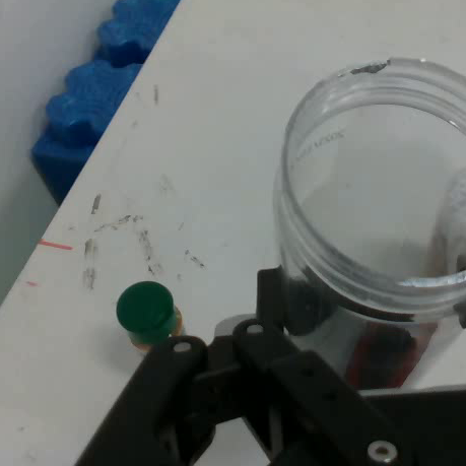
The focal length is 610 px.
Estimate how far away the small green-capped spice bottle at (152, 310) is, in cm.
37.7
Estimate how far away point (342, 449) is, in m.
0.093
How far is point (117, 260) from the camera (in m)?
0.535
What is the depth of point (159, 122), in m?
0.635
